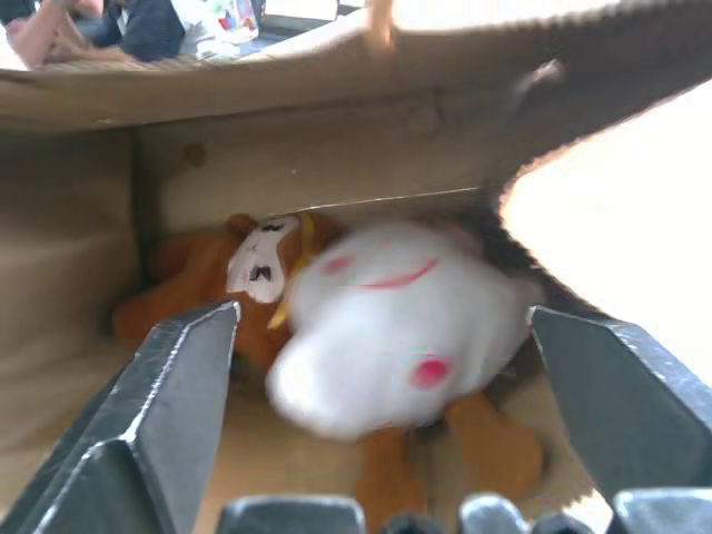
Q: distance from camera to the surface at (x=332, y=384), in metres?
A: Maybe 0.140 m.
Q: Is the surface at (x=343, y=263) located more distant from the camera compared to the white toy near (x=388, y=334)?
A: yep
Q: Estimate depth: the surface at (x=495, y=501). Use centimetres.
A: Depth: 6.0 cm.
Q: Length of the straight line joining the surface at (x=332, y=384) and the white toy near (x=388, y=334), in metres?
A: Around 0.024 m.
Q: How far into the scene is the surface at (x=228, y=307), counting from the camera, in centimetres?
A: Approximately 10.5 cm.
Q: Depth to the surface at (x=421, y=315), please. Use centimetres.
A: Estimated at 14.7 cm.
